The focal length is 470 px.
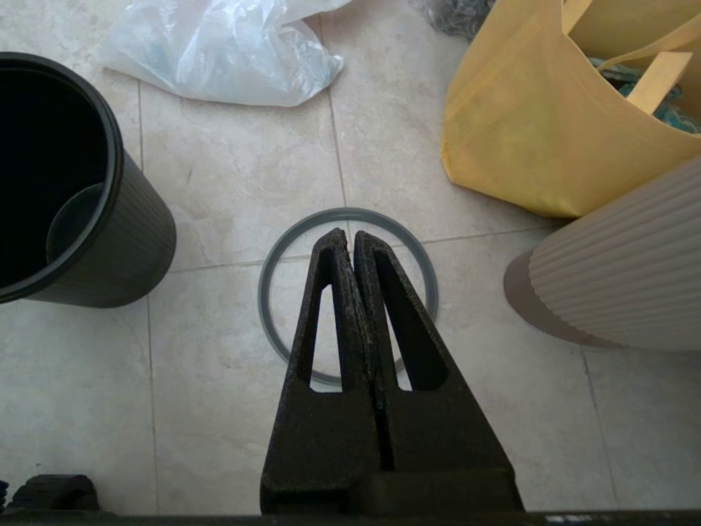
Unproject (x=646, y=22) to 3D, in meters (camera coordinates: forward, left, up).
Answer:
(0.474, -0.287, 0.235)

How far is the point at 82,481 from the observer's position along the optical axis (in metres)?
0.570

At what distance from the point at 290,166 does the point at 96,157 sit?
0.277 metres

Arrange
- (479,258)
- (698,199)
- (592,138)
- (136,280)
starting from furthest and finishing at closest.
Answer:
(479,258), (136,280), (592,138), (698,199)

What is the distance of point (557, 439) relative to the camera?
0.655 m

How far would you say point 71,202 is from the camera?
67.3cm

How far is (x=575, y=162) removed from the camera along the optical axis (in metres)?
0.519

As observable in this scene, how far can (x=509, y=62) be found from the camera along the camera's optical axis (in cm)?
55.1

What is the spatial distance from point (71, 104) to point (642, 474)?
85.4cm

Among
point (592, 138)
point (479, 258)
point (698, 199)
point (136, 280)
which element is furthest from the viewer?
point (479, 258)

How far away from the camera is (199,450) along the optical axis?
62.1 cm

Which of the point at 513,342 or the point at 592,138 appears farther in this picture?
the point at 513,342

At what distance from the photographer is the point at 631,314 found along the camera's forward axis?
0.481 m

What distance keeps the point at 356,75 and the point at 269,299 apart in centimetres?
38.2

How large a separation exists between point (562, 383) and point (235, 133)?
0.604 metres

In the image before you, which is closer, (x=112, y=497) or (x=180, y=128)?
(x=112, y=497)

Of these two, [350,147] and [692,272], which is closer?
[692,272]

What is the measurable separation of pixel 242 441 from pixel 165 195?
37.8cm

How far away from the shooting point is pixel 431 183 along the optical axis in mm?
723

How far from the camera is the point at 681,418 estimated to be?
2.202 ft

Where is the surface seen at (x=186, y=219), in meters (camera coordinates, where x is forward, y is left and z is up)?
(0.688, 0.249, 0.066)

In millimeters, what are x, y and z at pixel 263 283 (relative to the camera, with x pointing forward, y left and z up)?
(674, 129, -30)
